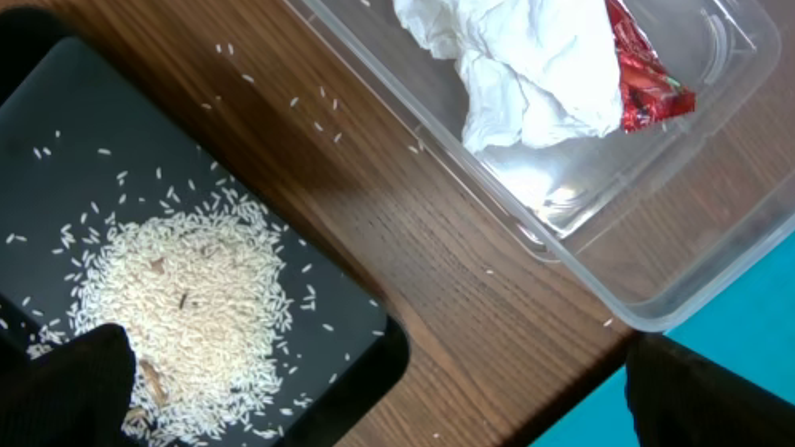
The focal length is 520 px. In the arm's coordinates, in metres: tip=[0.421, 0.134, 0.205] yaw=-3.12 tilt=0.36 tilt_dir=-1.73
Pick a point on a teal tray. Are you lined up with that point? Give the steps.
Teal tray: pixel (794, 328)
Where the gripper would land: (357, 191)
Gap right in the image: about 0.276 m
Gap up in the image: about -0.087 m
Image right, in the arm's axes = (cos(yaw), sin(yaw)) = (cos(-3.12), sin(-3.12)) = (-1.000, -0.022)
Image up, in the arm's axes = (-sin(yaw), cos(yaw)) = (0.022, -1.000)
Move = gap right * image right + gap up * image up = 0.276 * (-1.000, -0.022) + (-0.087) * (0.022, -1.000) = (-0.278, 0.081) m
New position = tip + move = (0.421, 0.134) + (-0.278, 0.081) = (0.143, 0.215) m
Distance to move = sqrt((-0.278)^2 + 0.081^2) = 0.290 m
Lined up (within 0.02 m)? 0.290 >= 0.02, so no
